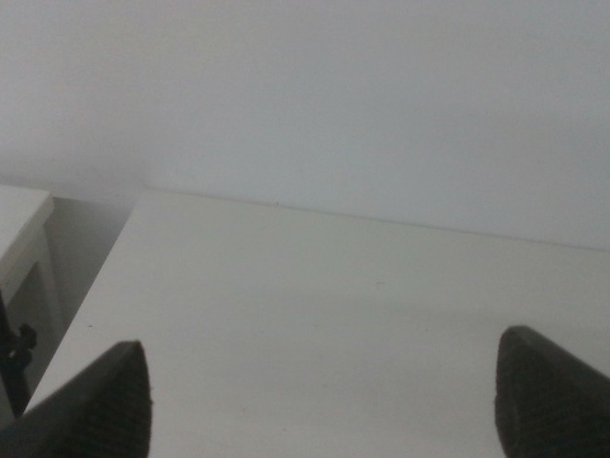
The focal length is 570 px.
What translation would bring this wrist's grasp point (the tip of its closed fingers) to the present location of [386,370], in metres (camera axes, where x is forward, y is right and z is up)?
(0.399, 0.069, -0.096)

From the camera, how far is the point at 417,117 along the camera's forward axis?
2.055 ft

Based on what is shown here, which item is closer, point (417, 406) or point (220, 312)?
point (417, 406)

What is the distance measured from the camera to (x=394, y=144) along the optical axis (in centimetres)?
64.8

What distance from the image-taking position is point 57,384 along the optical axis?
1.585ft

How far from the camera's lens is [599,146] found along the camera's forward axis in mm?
628

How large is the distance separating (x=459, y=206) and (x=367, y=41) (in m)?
0.23

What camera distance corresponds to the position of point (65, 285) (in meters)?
0.82

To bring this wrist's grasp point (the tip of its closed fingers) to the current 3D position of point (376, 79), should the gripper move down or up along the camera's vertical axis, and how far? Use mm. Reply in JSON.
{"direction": "up", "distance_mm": 188}

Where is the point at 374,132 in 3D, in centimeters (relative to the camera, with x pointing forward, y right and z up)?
(64.1, 7.7, 10.7)

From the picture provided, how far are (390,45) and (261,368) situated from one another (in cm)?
34.3

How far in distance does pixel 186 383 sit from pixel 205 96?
31.1 centimetres

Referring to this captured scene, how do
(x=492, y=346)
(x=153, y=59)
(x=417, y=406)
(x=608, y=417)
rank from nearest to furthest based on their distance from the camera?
(x=608, y=417) → (x=417, y=406) → (x=492, y=346) → (x=153, y=59)

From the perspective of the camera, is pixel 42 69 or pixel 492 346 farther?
pixel 42 69

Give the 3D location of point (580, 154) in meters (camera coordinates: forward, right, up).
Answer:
(0.635, 0.303, 0.082)

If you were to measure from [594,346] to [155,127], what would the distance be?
521 millimetres

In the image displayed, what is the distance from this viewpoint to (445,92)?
60.8 cm

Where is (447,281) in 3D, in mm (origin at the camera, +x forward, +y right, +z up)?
(631, 157, -58)

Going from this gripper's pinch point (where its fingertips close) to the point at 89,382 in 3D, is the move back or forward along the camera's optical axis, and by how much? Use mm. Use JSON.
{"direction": "back", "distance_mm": 23}

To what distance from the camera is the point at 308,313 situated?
0.57 metres

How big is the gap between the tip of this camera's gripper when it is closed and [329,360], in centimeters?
41.3

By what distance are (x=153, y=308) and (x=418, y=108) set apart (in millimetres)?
345

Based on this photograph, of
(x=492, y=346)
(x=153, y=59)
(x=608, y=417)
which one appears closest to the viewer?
(x=608, y=417)

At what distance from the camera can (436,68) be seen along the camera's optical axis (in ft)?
1.95

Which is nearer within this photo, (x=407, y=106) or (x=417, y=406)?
(x=417, y=406)

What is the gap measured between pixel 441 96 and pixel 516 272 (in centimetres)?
22.0

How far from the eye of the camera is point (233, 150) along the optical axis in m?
0.67
